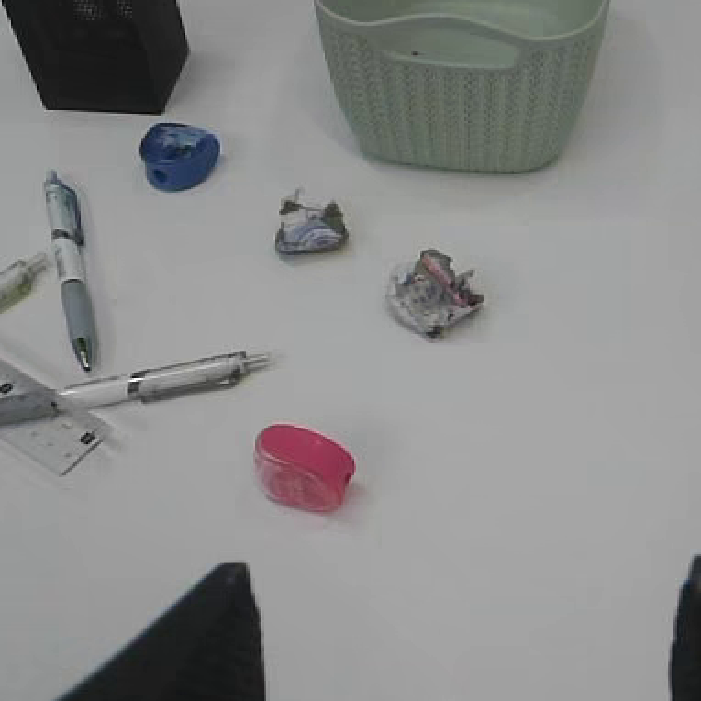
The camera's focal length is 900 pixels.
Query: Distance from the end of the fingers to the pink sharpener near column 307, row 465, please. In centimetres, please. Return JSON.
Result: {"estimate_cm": 24.3}
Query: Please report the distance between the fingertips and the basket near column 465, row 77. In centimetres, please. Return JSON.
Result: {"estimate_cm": 40.6}
